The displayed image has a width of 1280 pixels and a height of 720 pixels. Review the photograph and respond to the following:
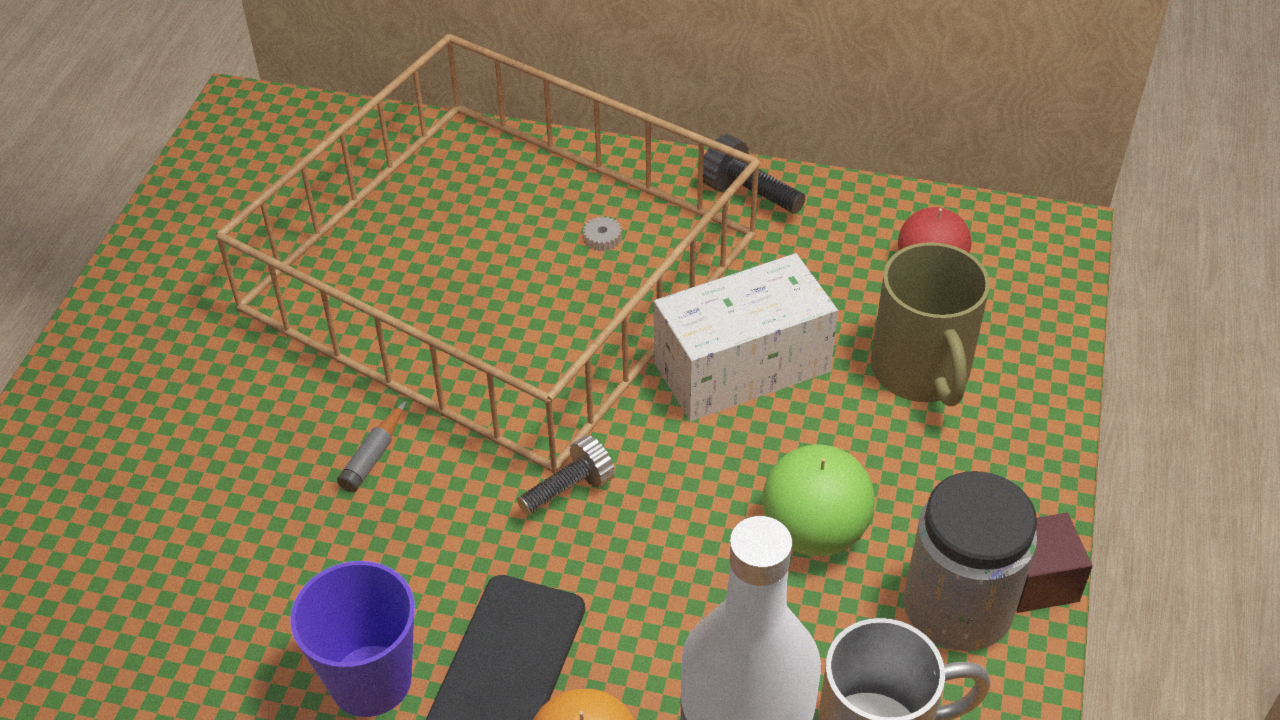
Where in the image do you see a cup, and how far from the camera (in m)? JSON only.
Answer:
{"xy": [358, 630], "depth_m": 1.072}

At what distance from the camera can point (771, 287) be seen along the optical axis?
47.70 inches

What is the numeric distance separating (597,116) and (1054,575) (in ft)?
1.82

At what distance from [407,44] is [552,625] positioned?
699 millimetres

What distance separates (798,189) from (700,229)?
0.19 m

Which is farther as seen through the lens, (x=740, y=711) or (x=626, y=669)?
(x=626, y=669)

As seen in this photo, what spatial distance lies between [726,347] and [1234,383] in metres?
1.42

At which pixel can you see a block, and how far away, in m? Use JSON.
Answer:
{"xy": [1055, 566], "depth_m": 1.072}

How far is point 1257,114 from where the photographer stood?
8.964ft

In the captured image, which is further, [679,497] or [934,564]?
[679,497]

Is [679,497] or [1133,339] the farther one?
[1133,339]

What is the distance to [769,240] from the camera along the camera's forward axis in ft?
4.42

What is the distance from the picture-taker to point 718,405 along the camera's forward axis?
121.7 cm

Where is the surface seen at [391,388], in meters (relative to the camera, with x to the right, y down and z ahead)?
(-0.194, 0.022, 1.237)

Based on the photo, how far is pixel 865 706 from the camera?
105.0 cm

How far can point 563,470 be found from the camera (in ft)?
3.79

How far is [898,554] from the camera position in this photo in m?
1.13

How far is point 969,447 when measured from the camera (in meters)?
1.20

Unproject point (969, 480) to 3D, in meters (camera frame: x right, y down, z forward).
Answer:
(0.216, 0.079, 1.037)
